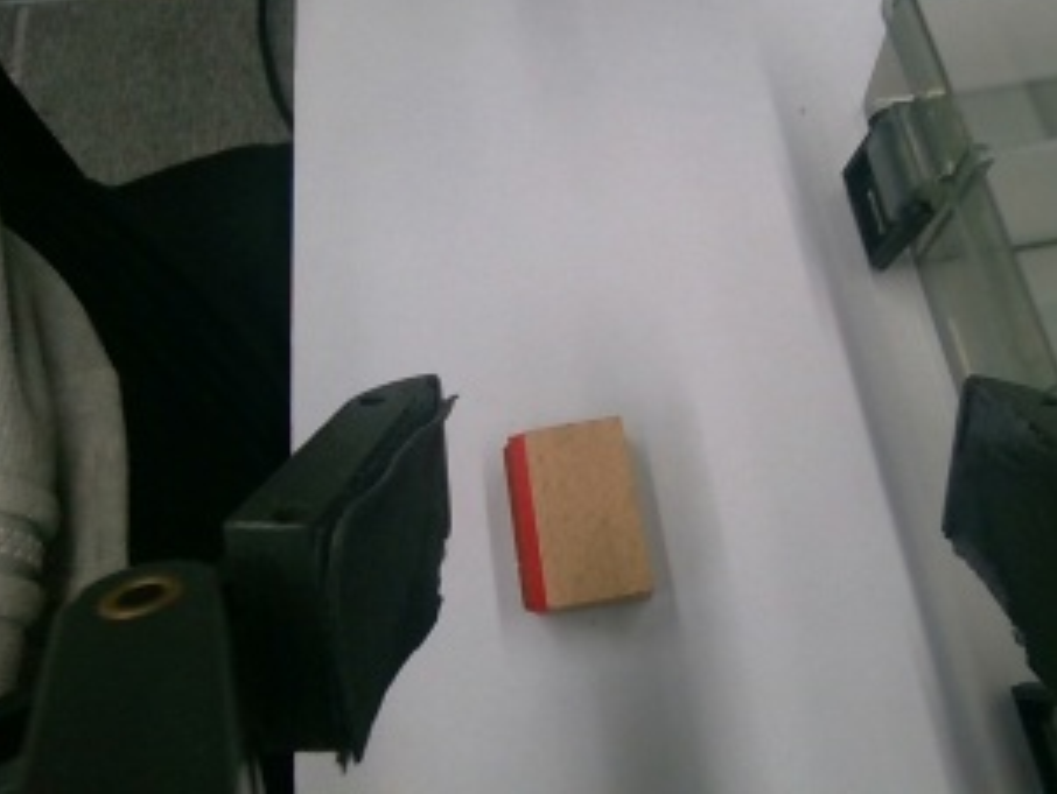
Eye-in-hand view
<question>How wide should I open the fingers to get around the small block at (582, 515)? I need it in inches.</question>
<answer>1.0 in.</answer>
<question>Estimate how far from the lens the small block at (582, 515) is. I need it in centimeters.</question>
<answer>14.7 cm.</answer>
